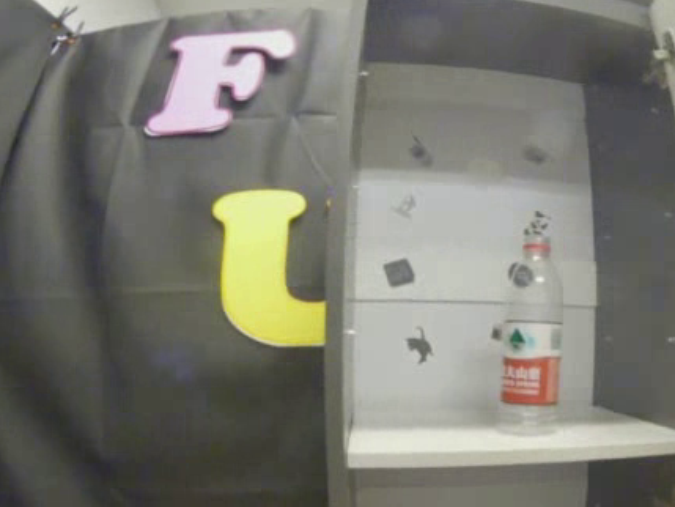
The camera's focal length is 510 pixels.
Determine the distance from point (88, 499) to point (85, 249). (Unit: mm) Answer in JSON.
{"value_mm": 538}

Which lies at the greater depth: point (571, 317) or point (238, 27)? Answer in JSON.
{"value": "point (238, 27)"}

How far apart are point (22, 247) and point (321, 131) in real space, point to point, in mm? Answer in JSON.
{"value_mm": 665}

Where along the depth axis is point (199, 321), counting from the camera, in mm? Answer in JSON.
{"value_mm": 855}

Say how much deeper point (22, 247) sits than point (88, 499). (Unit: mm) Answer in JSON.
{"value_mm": 135}

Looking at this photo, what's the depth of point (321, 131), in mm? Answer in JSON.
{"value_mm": 1016}

